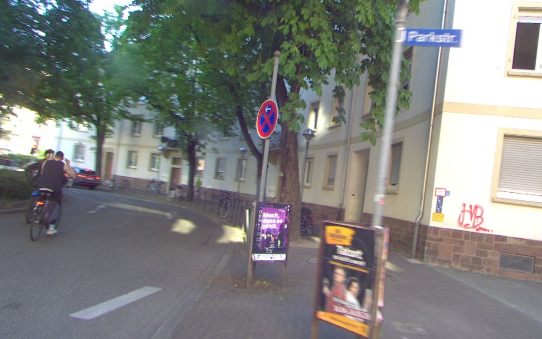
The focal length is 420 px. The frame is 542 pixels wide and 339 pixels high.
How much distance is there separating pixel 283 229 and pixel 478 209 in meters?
6.07

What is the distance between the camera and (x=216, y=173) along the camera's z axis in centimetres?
3426

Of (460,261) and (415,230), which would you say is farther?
(415,230)

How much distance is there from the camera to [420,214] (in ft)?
35.8

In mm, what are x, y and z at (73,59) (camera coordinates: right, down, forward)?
(-8019, -4291, 18095)

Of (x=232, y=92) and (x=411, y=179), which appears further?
(x=232, y=92)

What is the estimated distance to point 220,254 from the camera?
924 centimetres

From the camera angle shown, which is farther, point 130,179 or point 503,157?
point 130,179

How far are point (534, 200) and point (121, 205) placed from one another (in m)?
17.7

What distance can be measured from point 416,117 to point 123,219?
9824 millimetres

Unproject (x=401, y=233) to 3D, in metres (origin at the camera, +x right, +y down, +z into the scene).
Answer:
(3.87, 1.81, 11.92)

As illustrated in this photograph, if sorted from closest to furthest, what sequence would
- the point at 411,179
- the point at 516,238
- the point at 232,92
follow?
the point at 516,238 → the point at 411,179 → the point at 232,92

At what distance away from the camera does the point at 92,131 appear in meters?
44.1

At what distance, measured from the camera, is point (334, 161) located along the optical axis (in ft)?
67.5

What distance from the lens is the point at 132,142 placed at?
4184 cm

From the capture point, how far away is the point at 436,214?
10.2 m

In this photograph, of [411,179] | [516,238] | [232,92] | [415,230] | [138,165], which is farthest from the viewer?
[138,165]

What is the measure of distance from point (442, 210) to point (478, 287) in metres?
2.71

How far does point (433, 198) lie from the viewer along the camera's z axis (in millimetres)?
10230

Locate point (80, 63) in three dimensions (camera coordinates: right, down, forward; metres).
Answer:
(-8.18, -4.39, 19.10)

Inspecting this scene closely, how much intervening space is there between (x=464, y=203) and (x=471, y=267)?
154 centimetres

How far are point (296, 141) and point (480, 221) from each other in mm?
5413

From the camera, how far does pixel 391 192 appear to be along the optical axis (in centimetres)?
1357
